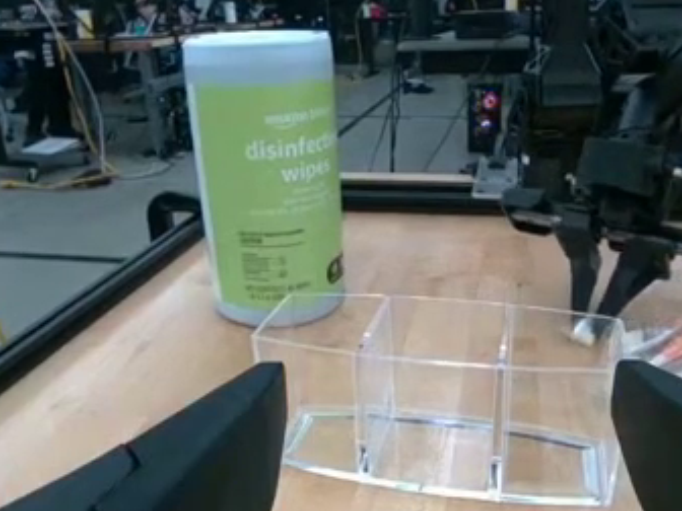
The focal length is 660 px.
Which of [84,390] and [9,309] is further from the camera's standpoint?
[9,309]

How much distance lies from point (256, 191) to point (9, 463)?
23.1 cm

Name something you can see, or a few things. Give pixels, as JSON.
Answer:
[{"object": "clear plastic organizer", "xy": [441, 404]}]

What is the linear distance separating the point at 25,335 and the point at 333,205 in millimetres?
253

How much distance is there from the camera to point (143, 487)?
65mm

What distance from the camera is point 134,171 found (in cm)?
401.6

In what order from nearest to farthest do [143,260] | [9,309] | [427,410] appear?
[427,410] → [143,260] → [9,309]

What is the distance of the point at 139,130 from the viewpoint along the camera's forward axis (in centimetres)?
439.1

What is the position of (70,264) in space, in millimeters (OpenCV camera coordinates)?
(-1088, 38, 2726)

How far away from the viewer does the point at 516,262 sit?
2.004 ft

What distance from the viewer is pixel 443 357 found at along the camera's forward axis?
1.528 feet

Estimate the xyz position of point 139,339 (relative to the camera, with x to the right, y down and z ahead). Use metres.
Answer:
(-0.157, 0.066, 0.525)

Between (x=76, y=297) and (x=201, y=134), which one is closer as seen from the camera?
(x=201, y=134)

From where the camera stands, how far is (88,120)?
4.263 metres

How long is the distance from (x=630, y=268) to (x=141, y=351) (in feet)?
1.204

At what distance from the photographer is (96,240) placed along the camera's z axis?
2967 millimetres

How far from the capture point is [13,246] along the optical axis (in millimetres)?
2953

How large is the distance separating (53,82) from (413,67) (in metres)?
3.424
